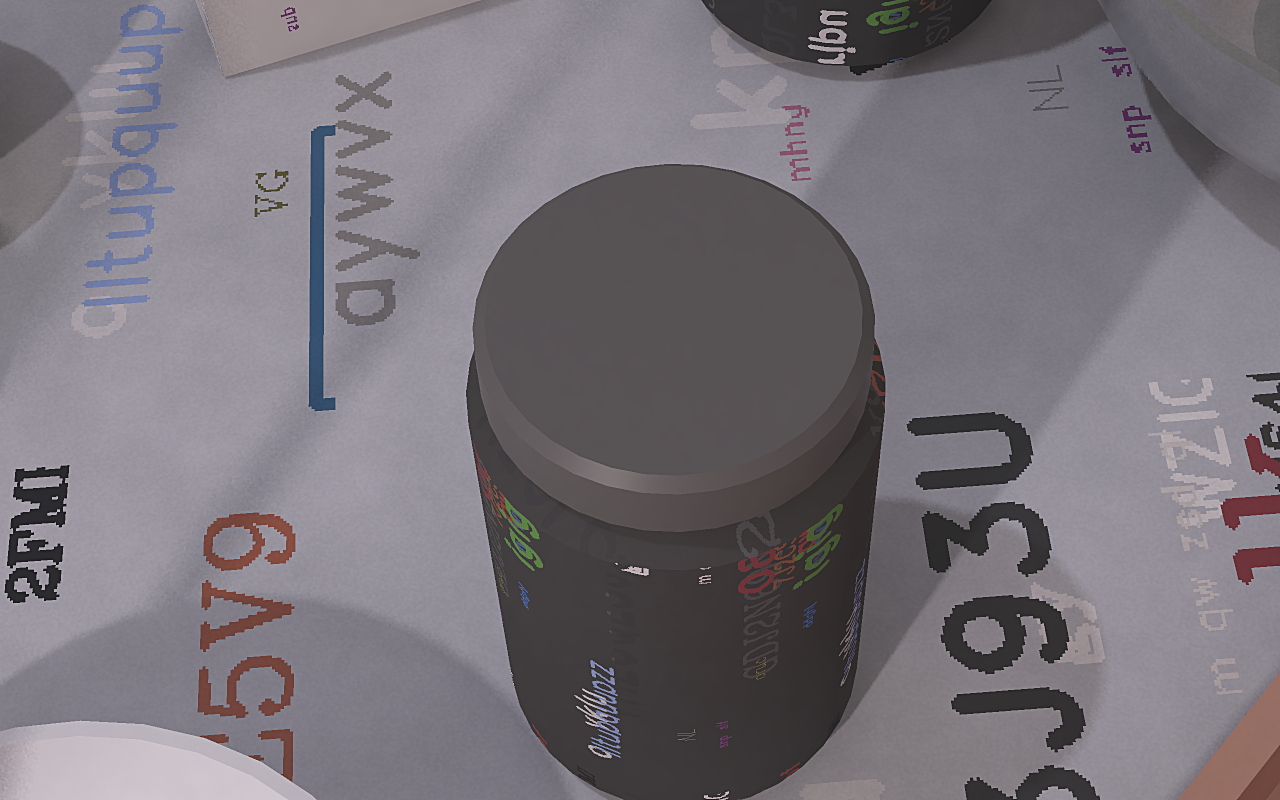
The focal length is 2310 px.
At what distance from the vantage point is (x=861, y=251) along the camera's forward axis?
0.503m

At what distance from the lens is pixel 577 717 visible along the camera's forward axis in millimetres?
407

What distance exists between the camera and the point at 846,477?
1.170 feet

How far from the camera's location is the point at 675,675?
1.248ft

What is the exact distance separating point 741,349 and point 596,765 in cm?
10.6

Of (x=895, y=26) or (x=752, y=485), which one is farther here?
(x=895, y=26)

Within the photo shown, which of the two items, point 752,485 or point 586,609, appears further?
point 586,609

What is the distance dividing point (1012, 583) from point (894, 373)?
0.178ft

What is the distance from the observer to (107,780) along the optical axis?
1.371 feet

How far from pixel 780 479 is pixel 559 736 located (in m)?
0.101

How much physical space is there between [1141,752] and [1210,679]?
0.021m

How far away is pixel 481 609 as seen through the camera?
0.458m

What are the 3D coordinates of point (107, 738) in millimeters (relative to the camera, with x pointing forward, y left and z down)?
(414, 95, 61)

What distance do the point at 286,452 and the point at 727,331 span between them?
0.157 m

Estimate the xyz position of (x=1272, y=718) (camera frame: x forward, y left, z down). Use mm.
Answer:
(390, -107, 54)

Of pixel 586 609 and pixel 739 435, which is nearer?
pixel 739 435

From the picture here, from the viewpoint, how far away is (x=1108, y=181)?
0.511 m

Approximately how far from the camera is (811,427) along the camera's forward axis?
0.340 m

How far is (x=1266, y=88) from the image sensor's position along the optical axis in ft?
1.434

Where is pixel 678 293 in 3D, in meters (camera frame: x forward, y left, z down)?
(0.354, -0.006, -0.016)

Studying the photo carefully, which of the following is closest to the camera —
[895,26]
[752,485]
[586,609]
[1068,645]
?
[752,485]

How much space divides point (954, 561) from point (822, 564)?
9.9 cm

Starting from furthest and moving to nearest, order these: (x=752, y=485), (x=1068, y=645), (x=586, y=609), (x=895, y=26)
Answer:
(x=895, y=26) → (x=1068, y=645) → (x=586, y=609) → (x=752, y=485)
